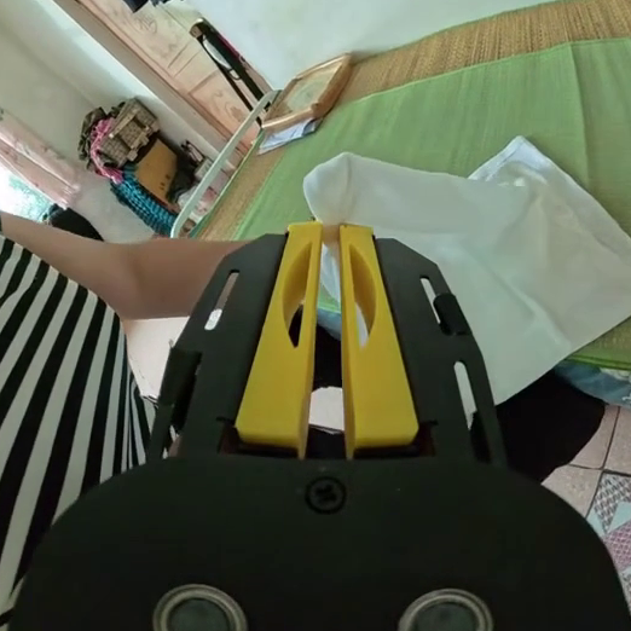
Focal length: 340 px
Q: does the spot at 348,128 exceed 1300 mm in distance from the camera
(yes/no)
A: no
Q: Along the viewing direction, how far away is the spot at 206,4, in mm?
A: About 983 mm from the camera.
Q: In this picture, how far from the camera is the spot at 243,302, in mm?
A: Somewhere near 86 mm.
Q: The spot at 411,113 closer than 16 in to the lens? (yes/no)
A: no
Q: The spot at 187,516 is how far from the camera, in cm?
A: It's 5.0 cm away.
